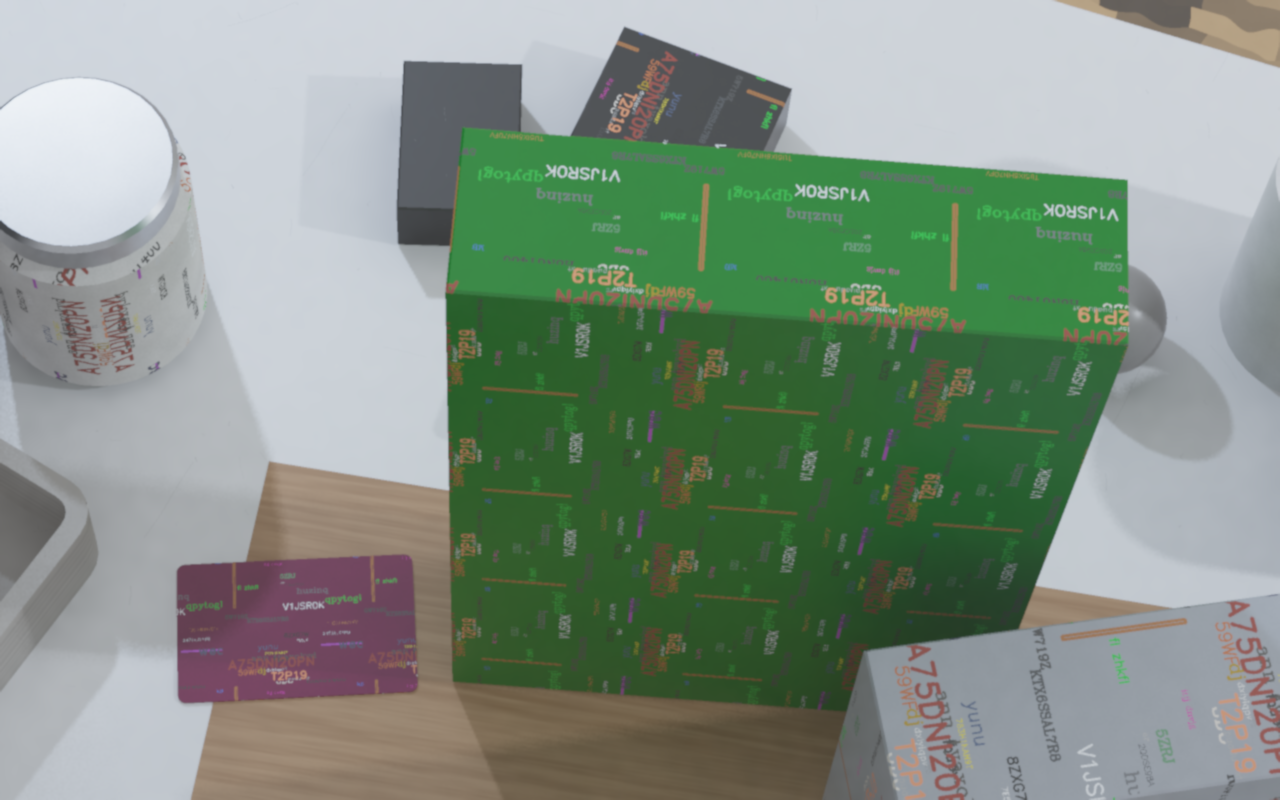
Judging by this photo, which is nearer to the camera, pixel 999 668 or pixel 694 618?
pixel 999 668

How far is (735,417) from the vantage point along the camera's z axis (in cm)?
97.3

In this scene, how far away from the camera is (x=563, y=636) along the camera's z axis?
1134mm

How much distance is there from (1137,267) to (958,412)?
329mm

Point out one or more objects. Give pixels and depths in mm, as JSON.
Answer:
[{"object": "card", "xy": [295, 628], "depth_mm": 1185}, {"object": "box", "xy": [760, 408], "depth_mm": 966}]

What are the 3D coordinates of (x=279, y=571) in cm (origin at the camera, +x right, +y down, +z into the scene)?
(-13.2, 6.3, 119.5)

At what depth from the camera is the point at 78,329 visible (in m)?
1.179

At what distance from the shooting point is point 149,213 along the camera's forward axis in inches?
44.92

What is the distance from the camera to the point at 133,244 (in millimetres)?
1144

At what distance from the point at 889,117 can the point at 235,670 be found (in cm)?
34.2

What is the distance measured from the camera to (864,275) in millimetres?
922

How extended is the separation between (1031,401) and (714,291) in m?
0.104

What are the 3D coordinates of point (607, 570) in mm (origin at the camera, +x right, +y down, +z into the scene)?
(-11, 56, 1080)

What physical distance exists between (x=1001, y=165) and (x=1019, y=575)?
270mm

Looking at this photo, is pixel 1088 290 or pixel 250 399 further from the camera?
pixel 250 399

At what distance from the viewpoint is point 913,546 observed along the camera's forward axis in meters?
1.047

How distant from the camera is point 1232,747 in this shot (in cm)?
101.1

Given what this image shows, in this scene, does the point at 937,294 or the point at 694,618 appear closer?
the point at 937,294
